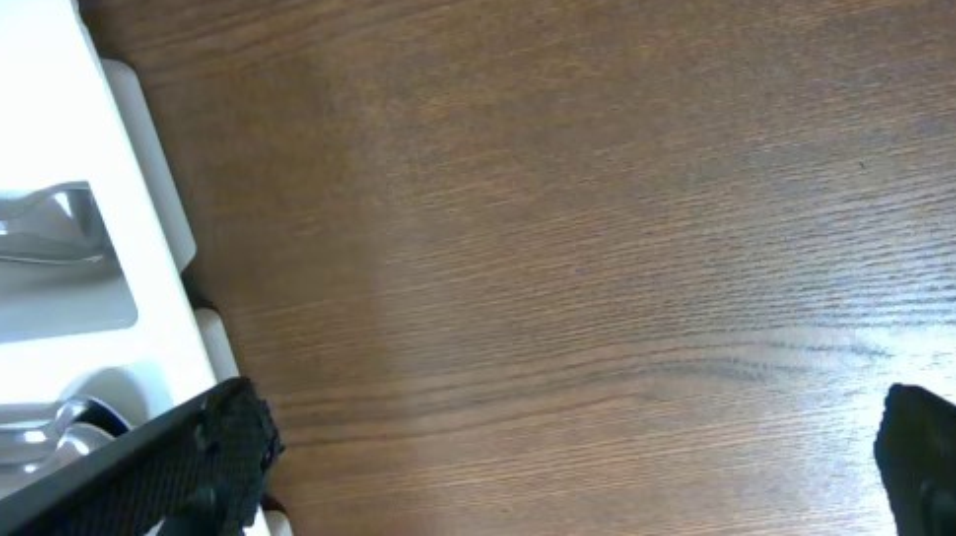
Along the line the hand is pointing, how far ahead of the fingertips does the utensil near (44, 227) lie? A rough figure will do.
approximately 15 centimetres
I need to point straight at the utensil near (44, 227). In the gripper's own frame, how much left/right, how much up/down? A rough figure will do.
22 centimetres left, 5 centimetres down
